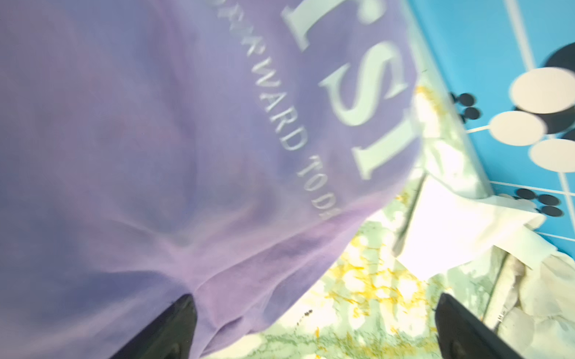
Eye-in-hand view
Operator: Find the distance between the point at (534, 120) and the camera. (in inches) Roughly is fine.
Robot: The estimated depth of the point at (534, 120) from the camera is 10 inches.
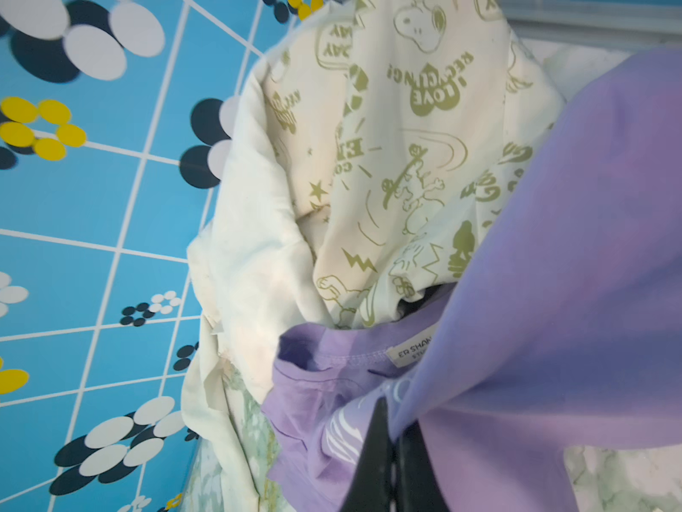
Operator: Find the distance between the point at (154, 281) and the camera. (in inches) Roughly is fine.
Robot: The estimated depth of the point at (154, 281) from the camera is 18 inches.
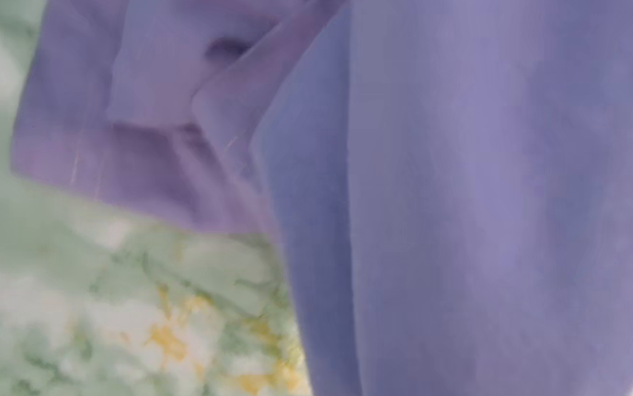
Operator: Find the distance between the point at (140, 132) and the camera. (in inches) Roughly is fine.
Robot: The estimated depth of the point at (140, 132) from the camera is 6 inches.
